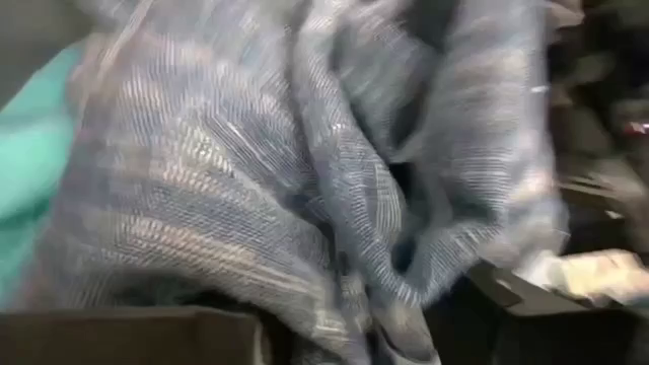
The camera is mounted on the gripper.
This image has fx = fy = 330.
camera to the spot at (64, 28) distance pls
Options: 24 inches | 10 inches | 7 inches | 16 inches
7 inches
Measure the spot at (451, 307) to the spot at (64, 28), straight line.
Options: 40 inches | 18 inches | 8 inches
8 inches
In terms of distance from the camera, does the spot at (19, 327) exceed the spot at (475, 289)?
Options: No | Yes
No
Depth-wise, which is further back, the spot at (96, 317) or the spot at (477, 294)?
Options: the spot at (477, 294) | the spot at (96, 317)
the spot at (477, 294)
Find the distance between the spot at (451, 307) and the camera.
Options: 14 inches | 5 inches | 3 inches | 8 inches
3 inches
